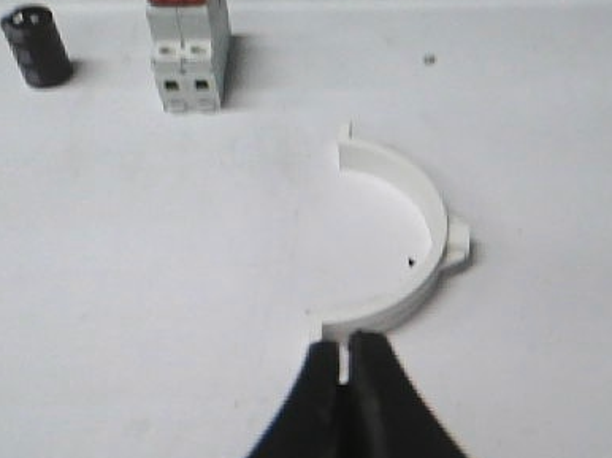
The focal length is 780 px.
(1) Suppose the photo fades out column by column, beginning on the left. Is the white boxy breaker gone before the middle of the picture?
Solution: yes
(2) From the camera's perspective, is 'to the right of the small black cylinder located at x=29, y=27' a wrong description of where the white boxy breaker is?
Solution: no
